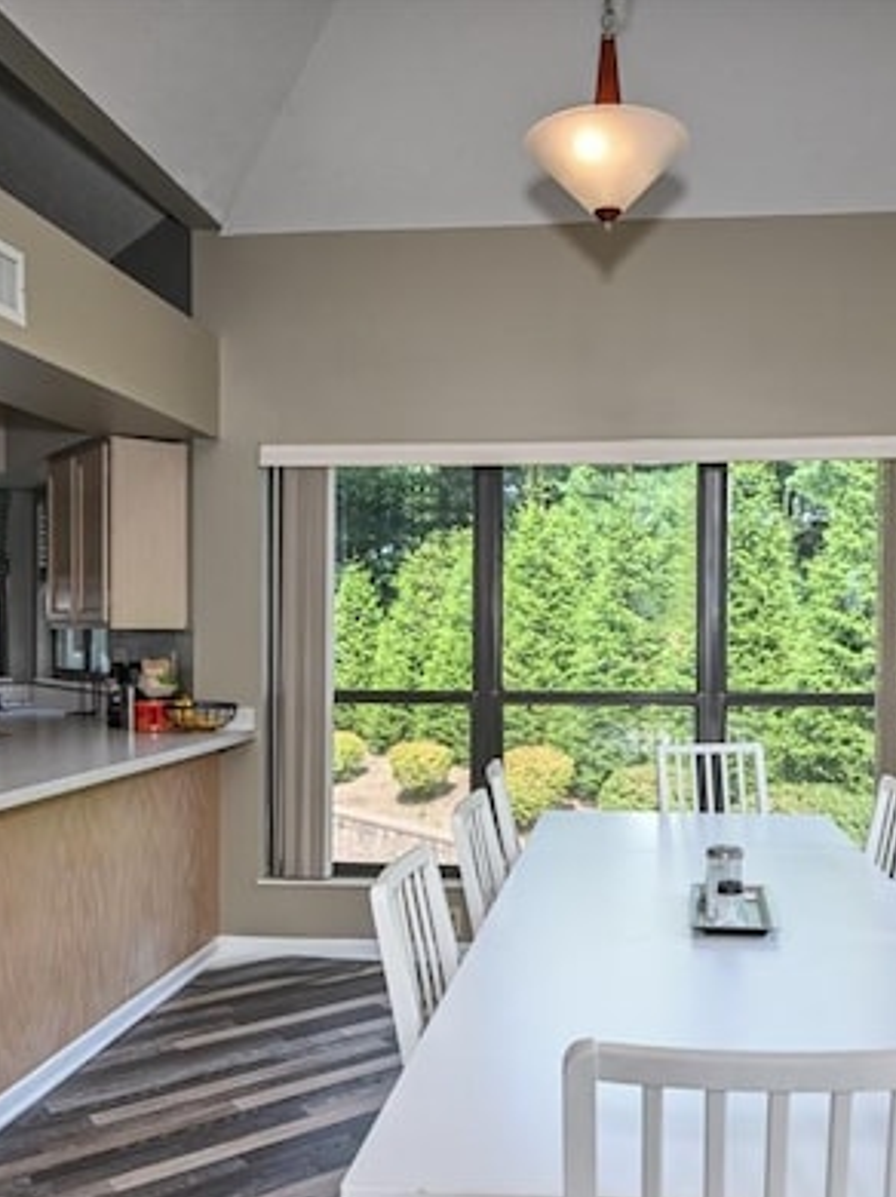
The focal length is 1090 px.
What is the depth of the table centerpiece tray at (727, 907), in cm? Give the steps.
Endpoints: (691, 911), (771, 911)
Actual span ≈ 16.6 cm
Span in the image = 771 - 691 = 80 px
Distance from the camera = focal length * actual span / span in the image = 1090 * 16.6 / 80 = 226.2 cm
